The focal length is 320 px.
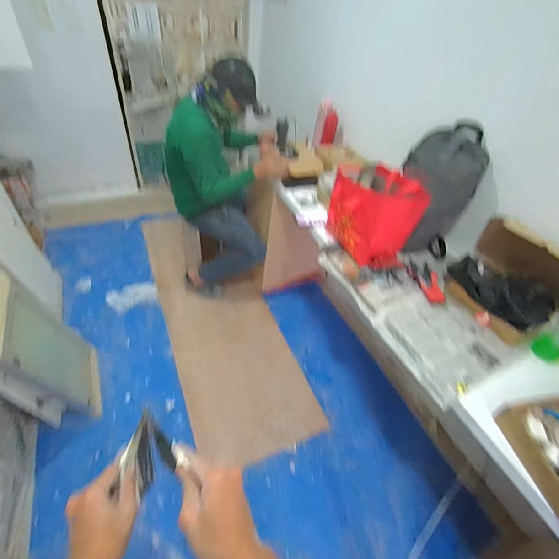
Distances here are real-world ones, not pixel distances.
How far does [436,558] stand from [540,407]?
2.711 ft

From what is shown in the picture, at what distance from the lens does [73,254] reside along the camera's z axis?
2305 mm

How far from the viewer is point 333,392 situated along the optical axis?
1700 millimetres

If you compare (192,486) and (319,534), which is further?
(319,534)

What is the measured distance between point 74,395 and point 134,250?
1.212m

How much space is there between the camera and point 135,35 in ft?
7.199

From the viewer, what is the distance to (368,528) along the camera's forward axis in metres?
1.298

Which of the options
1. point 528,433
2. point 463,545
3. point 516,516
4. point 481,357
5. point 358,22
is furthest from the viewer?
point 358,22

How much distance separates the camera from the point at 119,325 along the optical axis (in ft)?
6.111

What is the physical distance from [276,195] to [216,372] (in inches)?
38.36

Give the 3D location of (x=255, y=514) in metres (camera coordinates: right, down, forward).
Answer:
(-0.097, 0.954, 1.279)

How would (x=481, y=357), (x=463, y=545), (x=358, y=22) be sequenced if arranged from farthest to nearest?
(x=358, y=22), (x=463, y=545), (x=481, y=357)

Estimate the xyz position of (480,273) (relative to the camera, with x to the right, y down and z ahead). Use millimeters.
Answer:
(681, -19, 1072)

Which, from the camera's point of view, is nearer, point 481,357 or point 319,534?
point 481,357

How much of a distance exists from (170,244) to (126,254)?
41.5 centimetres

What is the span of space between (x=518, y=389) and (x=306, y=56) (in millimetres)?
2445

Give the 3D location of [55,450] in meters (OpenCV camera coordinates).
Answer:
(-0.958, 0.731, 1.349)

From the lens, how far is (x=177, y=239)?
7.317ft

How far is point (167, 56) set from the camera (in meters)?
2.300

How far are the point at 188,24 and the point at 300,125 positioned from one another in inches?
41.43

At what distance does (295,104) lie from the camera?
2531 millimetres

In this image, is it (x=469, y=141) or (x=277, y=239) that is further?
(x=277, y=239)

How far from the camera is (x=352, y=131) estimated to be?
2.302 metres
